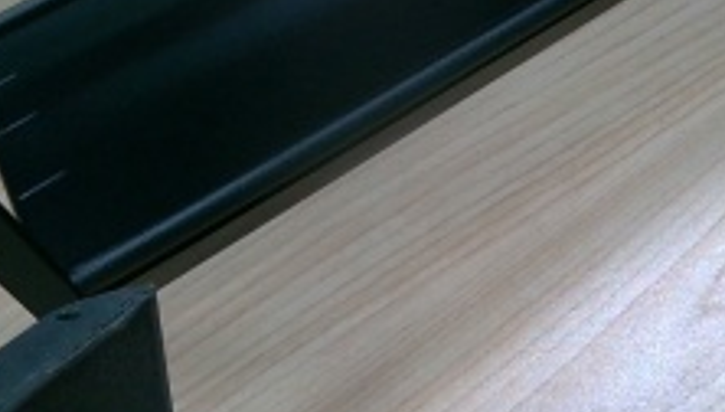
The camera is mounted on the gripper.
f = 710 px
Prompt: Which is closer to the camera if you compare the surface at (x=667, y=217) and the surface at (x=145, y=106)?
Response: the surface at (x=667, y=217)

Prompt: What's the camera depth reading for the surface at (x=158, y=253)?
Response: 24.9 cm

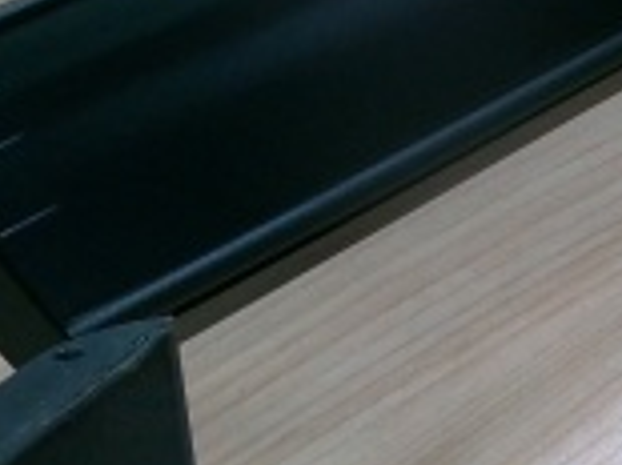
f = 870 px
Prompt: Which is closer to the camera if you compare the surface at (x=339, y=234) and the surface at (x=46, y=6)?
Response: the surface at (x=339, y=234)

Prompt: What's the camera depth reading for the surface at (x=210, y=206)?
Response: 28.1 cm

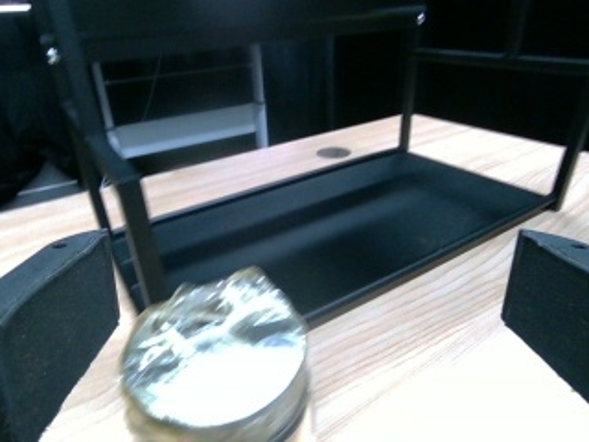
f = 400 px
Prompt: Which is closer to the camera if you compare the surface at (x=352, y=398) and the surface at (x=127, y=24)?
Response: the surface at (x=352, y=398)

Prompt: What's the camera depth reading for the surface at (x=451, y=207)?
Response: 29.8 cm

